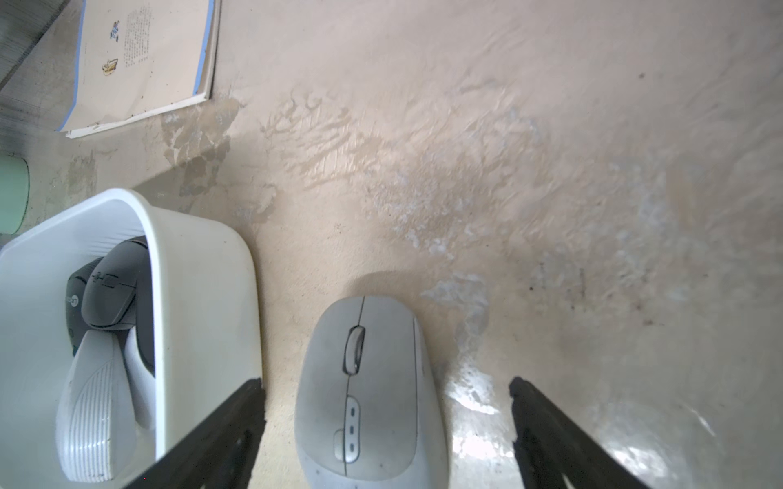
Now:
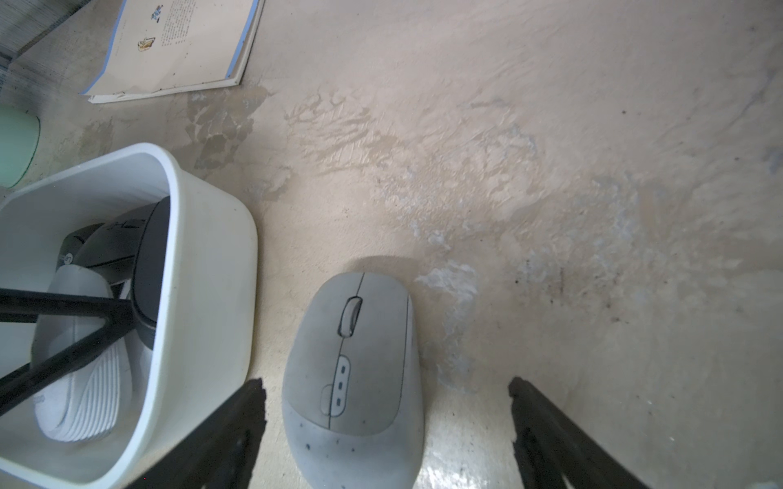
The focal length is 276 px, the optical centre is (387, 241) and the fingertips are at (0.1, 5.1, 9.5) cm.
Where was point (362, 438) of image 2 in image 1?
[381, 482]
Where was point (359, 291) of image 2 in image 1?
[361, 320]
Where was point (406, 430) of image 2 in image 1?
[427, 467]
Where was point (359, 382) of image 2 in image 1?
[370, 424]
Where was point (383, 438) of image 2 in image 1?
[403, 479]
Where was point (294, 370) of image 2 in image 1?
[303, 413]
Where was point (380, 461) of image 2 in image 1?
out of view
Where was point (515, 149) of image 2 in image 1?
[515, 136]
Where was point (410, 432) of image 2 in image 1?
[432, 465]
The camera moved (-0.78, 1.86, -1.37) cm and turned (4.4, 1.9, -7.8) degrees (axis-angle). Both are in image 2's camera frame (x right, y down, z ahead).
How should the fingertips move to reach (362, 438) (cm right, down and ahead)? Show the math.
In image 1: (381, 482)
Lens distortion: small
Corrected for the turn = (381, 482) rotated by (-4.4, -1.9, 7.8) degrees = (334, 519)
Parallax in y = 519 - 438 = 81 px
Pixels from centre = 519 - 241 = 278 px
Depth = (focal length * move down - pixels from centre * move ahead) / parallax = (276 * 1.86 - 278 * (-1.37)) / 81 = (513.36 - (-380.86)) / 81 = 894.22 / 81 = 11.0 cm
Right of the camera ~ -1.0 cm
Down from the camera ~ 7.3 cm
From the fingertips = (right, down, depth) - fingertips = (-1.0, 7.3, 11.0) - (0.1, 5.1, 9.5) = (-1.1, 2.2, 1.5) cm
Between the fingers? no
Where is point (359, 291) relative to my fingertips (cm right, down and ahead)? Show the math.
In image 1: (361, 320)
Lens distortion: small
Corrected for the turn = (361, 320) rotated by (-4.4, -1.9, 7.8) degrees = (339, 339)
Parallax in y = 339 - 291 = 48 px
Pixels from centre = 339 - 241 = 98 px
Depth = (focal length * move down - pixels from centre * move ahead) / parallax = (276 * 1.86 - 98 * (-1.37)) / 48 = (513.36 - (-134.26)) / 48 = 647.62 / 48 = 13.5 cm
Right of the camera ~ -1.3 cm
Down from the camera ~ 2.3 cm
From the fingertips = (right, down, depth) - fingertips = (-1.3, 2.3, 13.5) - (0.1, 5.1, 9.5) = (-1.4, -2.8, 4.0) cm
Between the fingers? no
